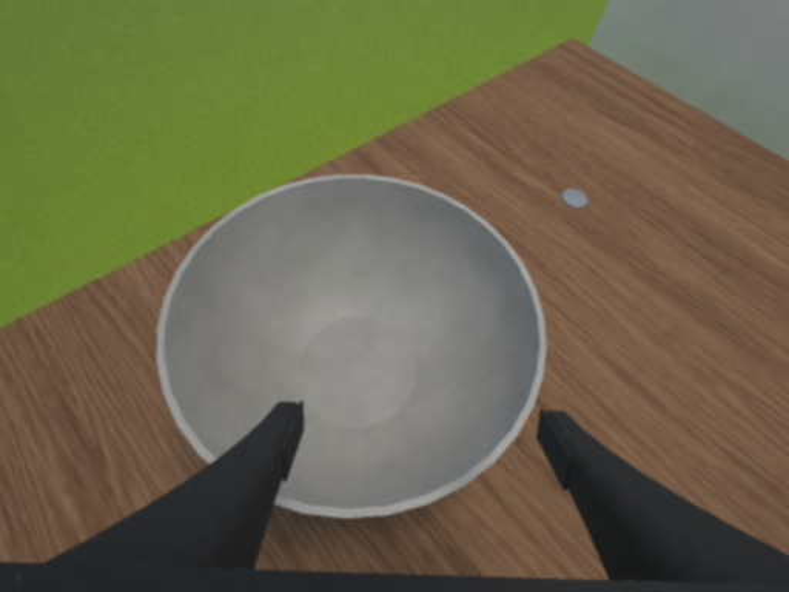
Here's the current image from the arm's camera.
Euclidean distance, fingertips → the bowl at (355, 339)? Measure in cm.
roughly 15.4 cm
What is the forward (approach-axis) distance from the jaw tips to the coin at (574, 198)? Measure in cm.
roughly 25.7 cm
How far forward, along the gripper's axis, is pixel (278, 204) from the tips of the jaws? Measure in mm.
roughly 139 mm
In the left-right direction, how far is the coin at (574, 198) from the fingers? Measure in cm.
right: 13.7 cm
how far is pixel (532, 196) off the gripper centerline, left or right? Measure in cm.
right: 10.4 cm
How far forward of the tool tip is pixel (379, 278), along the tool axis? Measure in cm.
roughly 16.8 cm
